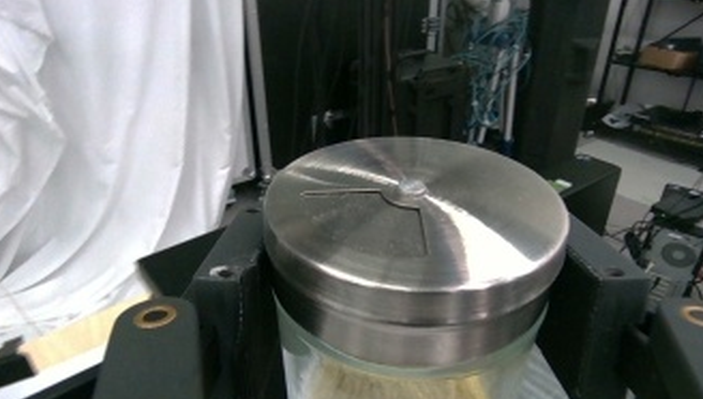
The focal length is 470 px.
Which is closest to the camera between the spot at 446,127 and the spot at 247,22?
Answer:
Between the spot at 446,127 and the spot at 247,22, the lens is nearest to the spot at 247,22.
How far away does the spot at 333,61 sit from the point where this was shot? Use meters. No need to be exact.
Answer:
The picture puts the spot at 333,61 at a depth of 2.0 meters.
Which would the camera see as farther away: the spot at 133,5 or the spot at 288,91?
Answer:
Between the spot at 133,5 and the spot at 288,91, the object deeper in the scene is the spot at 288,91.
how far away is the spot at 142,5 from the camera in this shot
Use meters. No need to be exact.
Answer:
From the viewpoint of this photo, the spot at 142,5 is 1.5 meters away.
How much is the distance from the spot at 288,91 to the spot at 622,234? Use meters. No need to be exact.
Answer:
Taking depth into account, the spot at 288,91 and the spot at 622,234 are 1.5 meters apart.
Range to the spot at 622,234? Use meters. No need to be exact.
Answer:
The distance from the camera to the spot at 622,234 is 1.9 meters.
